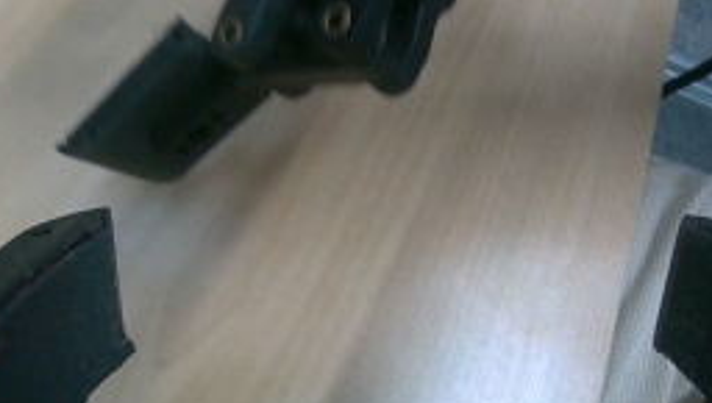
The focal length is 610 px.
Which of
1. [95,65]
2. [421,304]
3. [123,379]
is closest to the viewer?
[123,379]

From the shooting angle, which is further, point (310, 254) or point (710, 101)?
point (710, 101)

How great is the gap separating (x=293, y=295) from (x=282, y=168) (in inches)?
1.94

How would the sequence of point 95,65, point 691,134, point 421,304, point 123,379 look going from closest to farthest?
point 123,379 < point 421,304 < point 95,65 < point 691,134

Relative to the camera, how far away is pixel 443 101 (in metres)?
0.246

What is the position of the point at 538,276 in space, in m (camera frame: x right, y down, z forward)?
(0.063, 0.026, 0.211)

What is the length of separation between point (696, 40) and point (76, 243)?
1.264 meters

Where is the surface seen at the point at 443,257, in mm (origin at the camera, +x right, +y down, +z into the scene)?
(30, 19, 209)

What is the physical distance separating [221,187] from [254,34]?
0.104 meters

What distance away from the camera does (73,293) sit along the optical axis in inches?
3.16

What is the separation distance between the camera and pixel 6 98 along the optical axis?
21.4 centimetres

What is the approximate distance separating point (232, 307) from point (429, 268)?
67 millimetres

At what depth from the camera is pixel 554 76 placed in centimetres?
26.4

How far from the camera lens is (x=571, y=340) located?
20.1 cm

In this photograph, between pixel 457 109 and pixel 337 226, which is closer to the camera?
pixel 337 226

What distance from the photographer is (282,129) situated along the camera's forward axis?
0.742 feet

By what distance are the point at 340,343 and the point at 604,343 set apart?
0.089m

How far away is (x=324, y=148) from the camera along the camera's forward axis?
225 millimetres

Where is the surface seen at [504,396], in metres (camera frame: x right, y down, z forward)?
(0.046, 0.061, 0.187)

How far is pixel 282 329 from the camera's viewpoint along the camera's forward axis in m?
0.187

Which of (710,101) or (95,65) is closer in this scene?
(95,65)

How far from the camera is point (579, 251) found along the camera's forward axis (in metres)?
0.219

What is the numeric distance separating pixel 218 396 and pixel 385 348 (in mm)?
53
